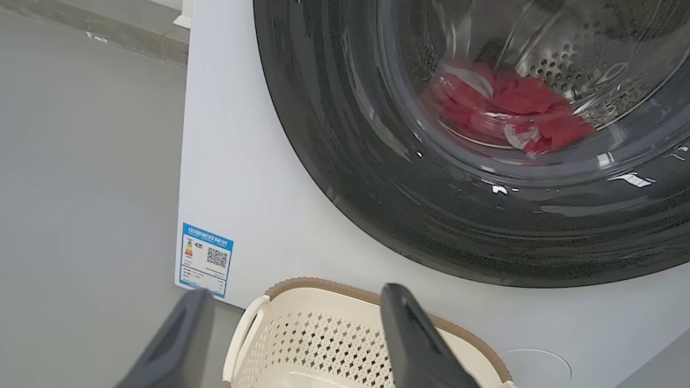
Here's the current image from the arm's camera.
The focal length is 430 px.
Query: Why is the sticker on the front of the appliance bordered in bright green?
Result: The sticker's border is actually blue, not green.
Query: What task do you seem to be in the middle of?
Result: I seem to be doing laundry with a front-loading washing machine and a basket.
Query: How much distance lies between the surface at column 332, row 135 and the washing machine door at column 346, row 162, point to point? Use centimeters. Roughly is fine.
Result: Measured point to point, the surface at column 332, row 135 and the washing machine door at column 346, row 162 are 3 centimeters apart.
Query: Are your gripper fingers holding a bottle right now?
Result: No, they aren't.
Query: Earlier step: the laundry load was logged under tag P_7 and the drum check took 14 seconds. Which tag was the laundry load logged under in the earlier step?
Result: P_7
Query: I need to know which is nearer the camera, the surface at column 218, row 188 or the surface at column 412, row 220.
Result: Depth-wise, of the surface at column 218, row 188 and the surface at column 412, row 220, the nearer is the surface at column 412, row 220.
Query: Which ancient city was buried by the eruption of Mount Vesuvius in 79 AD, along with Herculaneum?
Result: Pompeii
